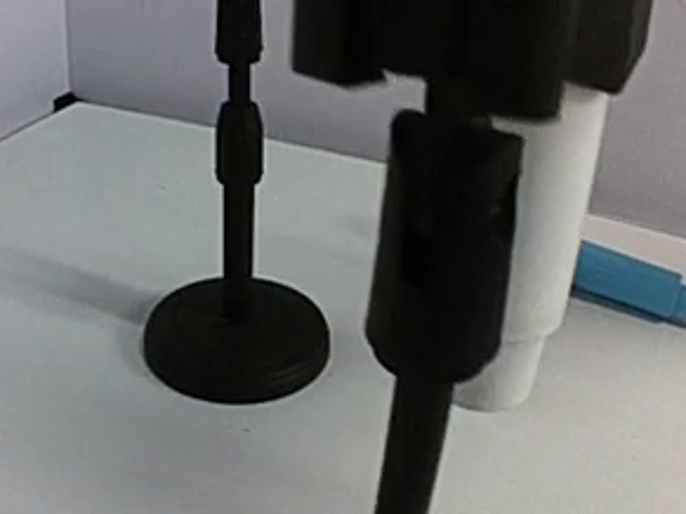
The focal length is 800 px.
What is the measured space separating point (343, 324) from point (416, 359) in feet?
1.220

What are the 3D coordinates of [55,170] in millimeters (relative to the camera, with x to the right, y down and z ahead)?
(-251, -76, 670)

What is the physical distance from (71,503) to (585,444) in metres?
0.271

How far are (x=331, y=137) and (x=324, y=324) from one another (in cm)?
33.2

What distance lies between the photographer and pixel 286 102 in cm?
77.3

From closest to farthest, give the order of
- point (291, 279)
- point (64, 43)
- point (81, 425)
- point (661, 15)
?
point (81, 425) < point (291, 279) < point (661, 15) < point (64, 43)

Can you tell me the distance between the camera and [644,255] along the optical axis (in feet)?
2.014

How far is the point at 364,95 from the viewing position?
743 mm

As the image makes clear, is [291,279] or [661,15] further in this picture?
[661,15]

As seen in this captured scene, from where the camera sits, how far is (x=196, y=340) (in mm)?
451

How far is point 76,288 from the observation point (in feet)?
1.684

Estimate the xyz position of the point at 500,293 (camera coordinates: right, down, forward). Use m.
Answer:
(0.026, 0.006, 0.130)

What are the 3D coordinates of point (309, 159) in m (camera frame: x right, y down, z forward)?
(-0.029, -0.088, 0.722)

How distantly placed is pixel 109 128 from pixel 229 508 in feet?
1.626

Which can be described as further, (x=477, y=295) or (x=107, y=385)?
(x=107, y=385)

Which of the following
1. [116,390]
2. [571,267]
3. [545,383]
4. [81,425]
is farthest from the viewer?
[545,383]

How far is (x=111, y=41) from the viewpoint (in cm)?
81.7

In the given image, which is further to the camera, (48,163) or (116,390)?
(48,163)

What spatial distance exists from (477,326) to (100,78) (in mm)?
798

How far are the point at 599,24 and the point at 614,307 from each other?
0.446m

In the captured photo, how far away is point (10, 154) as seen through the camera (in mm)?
694

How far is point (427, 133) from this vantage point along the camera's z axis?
11.7cm

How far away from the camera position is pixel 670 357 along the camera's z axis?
0.498 m
